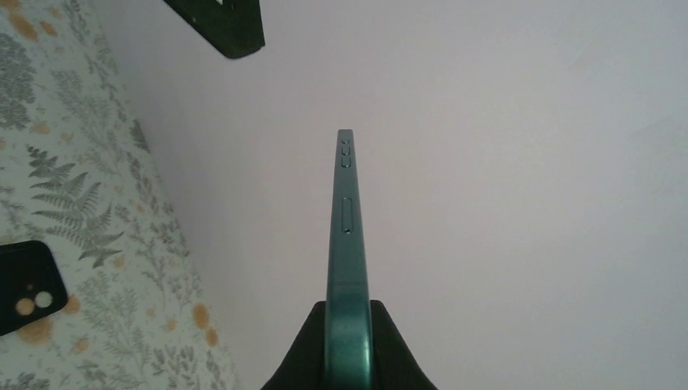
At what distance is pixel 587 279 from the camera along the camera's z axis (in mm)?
486

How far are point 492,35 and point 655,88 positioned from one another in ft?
0.707

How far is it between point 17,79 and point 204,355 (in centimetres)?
43.4

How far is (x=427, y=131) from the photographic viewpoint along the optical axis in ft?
1.645

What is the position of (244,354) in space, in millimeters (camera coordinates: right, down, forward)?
(-172, 266, 591)

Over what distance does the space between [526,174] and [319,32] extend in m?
0.361

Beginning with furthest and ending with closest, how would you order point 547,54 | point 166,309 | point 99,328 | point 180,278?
point 180,278, point 166,309, point 547,54, point 99,328

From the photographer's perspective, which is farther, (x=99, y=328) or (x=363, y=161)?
(x=363, y=161)

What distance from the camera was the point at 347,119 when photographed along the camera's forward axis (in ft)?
1.710

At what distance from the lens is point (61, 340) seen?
350 mm

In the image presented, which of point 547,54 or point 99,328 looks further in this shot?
point 547,54

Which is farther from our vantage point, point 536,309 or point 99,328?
point 536,309

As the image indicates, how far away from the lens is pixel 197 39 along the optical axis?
550mm

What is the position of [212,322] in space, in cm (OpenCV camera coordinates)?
(-22.0, 20.7, 57.6)

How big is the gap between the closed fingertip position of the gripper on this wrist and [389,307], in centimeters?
47.0

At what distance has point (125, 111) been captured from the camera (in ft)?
1.820

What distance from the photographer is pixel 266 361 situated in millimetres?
585

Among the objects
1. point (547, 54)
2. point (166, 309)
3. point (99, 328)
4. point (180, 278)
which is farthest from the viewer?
point (180, 278)

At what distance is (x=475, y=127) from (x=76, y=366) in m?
0.550

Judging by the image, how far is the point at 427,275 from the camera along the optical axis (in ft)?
1.722

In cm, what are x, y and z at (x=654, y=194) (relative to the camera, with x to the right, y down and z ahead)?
(41.0, -0.5, 45.8)

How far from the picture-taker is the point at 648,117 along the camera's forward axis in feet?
1.464

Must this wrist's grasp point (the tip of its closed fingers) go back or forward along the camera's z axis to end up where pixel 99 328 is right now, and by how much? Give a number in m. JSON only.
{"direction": "forward", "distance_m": 0.297}

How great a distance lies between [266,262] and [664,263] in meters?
0.570

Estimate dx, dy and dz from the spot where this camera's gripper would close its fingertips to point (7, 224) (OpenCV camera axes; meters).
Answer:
(-0.336, -0.008, 0.247)

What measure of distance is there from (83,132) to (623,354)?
2.652ft

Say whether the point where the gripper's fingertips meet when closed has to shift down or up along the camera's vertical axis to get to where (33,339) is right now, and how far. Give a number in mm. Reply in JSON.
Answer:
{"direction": "down", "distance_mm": 100}
